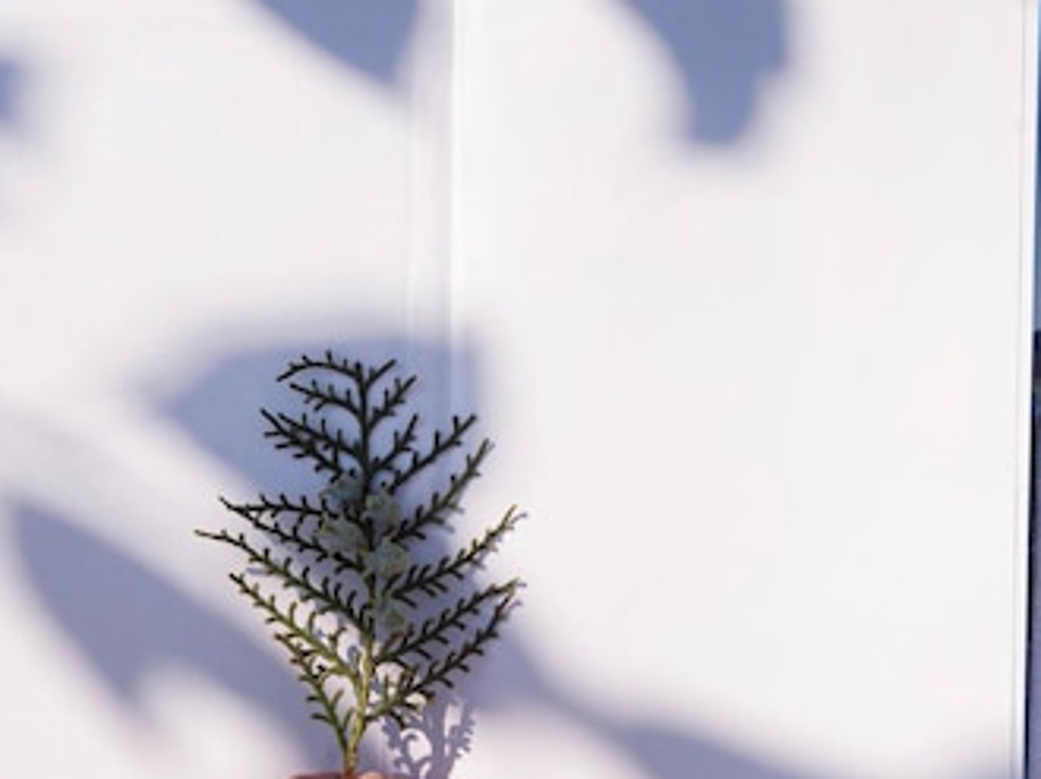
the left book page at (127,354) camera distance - 19.3 inches
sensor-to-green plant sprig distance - 19.2 inches
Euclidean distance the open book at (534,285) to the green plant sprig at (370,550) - 3.1 inches
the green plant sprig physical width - 3.2 inches
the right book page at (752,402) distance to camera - 19.4 inches
